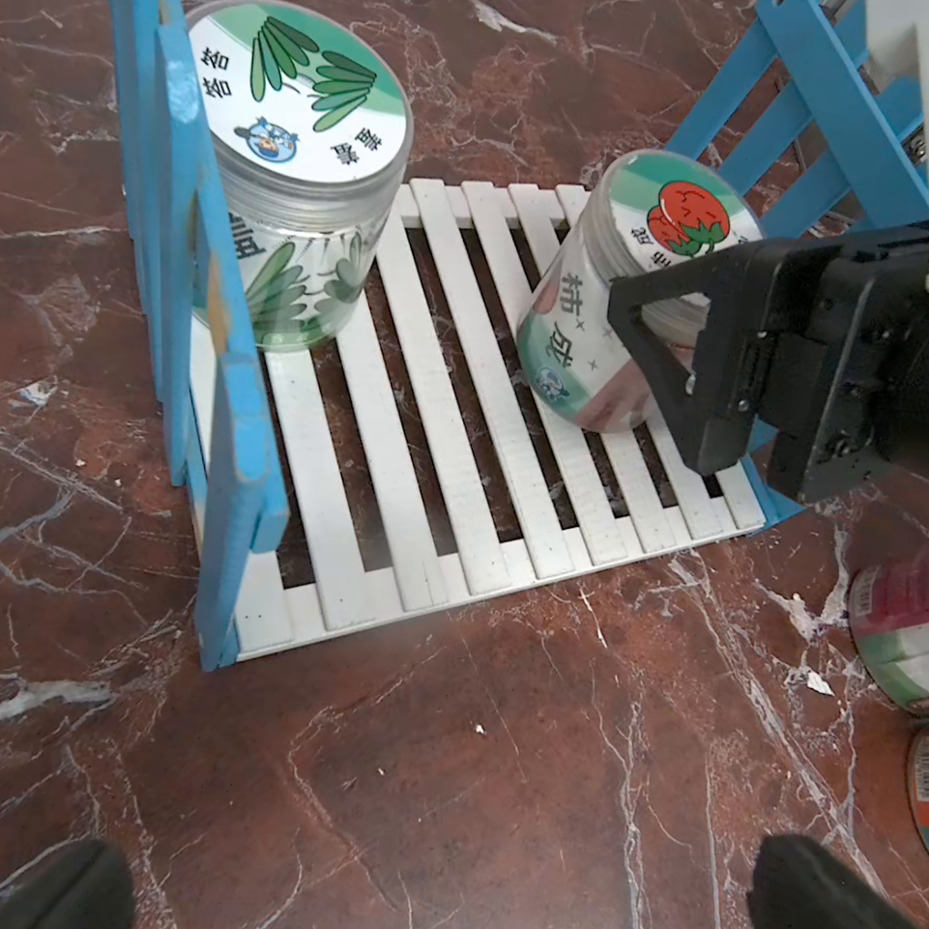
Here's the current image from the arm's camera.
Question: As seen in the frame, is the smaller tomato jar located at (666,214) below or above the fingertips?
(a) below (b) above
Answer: b

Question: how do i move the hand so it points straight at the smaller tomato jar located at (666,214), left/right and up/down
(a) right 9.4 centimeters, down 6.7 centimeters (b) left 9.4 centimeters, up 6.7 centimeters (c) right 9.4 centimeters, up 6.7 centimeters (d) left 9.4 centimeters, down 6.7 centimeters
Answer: c

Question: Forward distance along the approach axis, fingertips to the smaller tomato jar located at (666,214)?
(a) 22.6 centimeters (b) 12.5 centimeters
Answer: a

